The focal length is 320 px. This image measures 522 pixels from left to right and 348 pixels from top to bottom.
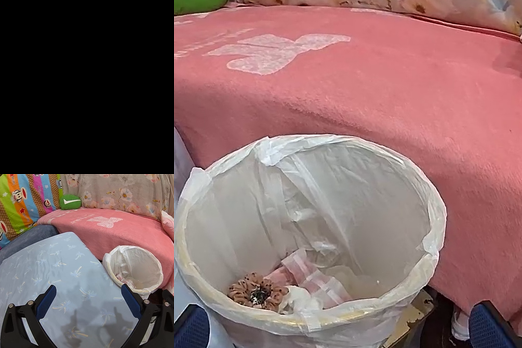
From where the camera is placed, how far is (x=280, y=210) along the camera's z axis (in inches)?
16.20

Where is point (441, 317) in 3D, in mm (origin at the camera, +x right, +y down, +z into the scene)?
(159, 235, 483)

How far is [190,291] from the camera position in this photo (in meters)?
0.222

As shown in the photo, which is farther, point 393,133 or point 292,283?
point 292,283

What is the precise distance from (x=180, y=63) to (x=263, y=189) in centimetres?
37.4

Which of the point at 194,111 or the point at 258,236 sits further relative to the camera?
the point at 194,111

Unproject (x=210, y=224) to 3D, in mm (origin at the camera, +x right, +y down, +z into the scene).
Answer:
(-146, 51, 317)

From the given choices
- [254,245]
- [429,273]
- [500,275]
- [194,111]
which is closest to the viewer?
[429,273]

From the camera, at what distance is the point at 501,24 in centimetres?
78.8

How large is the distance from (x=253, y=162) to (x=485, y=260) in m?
0.306

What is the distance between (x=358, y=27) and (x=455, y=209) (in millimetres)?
571

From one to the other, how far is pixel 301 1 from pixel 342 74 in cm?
78.9

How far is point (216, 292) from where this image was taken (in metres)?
0.209

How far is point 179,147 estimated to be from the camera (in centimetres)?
52.8

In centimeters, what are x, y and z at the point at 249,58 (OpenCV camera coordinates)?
(-17.2, -21.1, 53.6)

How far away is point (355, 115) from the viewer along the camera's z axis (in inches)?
15.71

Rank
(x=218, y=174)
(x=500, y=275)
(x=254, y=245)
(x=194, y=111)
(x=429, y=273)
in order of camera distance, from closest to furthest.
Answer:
1. (x=429, y=273)
2. (x=218, y=174)
3. (x=500, y=275)
4. (x=254, y=245)
5. (x=194, y=111)

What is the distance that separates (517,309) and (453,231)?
0.150 metres

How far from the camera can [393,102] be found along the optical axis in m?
0.418

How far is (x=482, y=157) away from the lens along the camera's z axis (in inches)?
13.43

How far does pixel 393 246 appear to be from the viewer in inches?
15.24

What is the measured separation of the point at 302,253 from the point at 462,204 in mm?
234

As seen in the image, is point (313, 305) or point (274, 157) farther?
point (274, 157)
